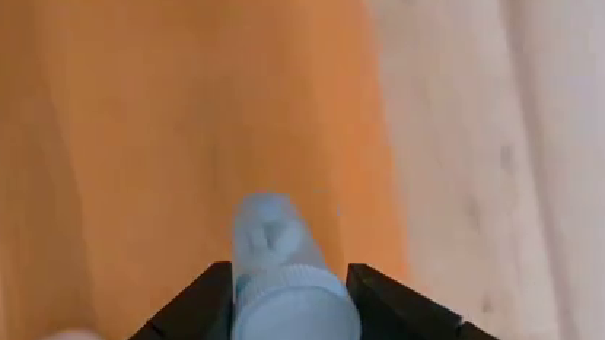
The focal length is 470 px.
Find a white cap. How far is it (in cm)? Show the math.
Position in the image: (296, 321)
Opposite edges: (233, 326), (359, 326)
Apparent span = 359 - 233 = 126 px
True span ~ 2.4 cm
Depth = focal length * true span / apparent span = 470 * 2.4 / 126 = 9.0 cm
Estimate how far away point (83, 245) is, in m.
0.228
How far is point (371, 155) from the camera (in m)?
0.229
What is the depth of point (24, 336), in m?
0.225
